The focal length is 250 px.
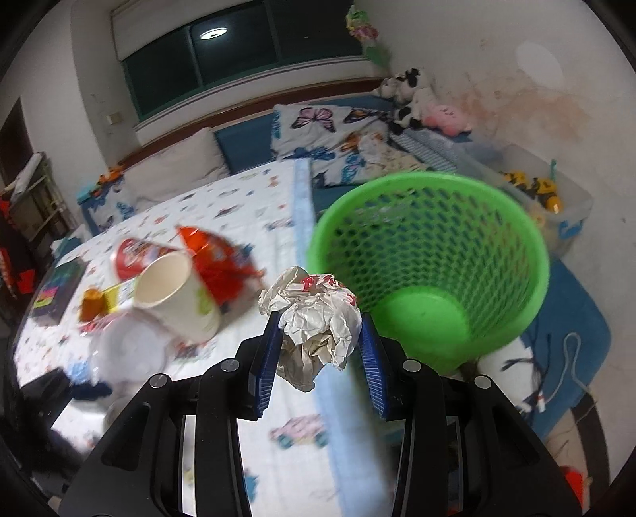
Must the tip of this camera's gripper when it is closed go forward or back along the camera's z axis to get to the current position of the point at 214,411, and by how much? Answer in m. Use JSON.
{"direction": "back", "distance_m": 0.073}

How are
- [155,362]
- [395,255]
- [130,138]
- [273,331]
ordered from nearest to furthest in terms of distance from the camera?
[273,331]
[155,362]
[395,255]
[130,138]

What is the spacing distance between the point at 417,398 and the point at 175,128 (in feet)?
7.350

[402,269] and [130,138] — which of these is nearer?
[402,269]

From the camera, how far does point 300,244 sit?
320 millimetres

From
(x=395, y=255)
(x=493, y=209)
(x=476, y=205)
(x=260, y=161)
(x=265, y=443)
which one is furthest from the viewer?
(x=260, y=161)

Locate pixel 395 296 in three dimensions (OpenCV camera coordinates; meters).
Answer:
(0.145, 0.076, 0.452)

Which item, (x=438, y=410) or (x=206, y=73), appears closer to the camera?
(x=438, y=410)

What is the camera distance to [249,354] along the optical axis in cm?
8.8

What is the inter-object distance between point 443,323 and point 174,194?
4.155 ft

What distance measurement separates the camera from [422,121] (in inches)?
37.46

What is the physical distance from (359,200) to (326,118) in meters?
0.948

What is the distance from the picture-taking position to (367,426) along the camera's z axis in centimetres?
14.9

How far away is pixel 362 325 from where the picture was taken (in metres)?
0.111

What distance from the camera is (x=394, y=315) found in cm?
42.8

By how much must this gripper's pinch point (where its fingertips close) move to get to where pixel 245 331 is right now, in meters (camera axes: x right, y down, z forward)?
(-0.078, 0.040, 0.107)

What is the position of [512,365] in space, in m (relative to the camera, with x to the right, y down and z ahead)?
(0.420, 0.238, 0.371)

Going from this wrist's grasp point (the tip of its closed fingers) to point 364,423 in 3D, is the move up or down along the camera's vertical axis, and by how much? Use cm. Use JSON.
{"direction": "down", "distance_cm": 8.9}

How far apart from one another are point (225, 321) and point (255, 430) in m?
0.126

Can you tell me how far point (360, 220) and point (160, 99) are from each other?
227.5 centimetres

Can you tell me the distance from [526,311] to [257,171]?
0.593 metres

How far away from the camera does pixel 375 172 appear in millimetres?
986

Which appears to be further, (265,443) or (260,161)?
(260,161)

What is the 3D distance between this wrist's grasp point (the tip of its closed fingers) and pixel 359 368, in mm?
92

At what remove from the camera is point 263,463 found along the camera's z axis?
0.448 ft

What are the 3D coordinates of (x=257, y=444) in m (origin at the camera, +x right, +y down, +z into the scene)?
(-0.051, 0.151, 0.150)

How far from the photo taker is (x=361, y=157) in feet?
3.384
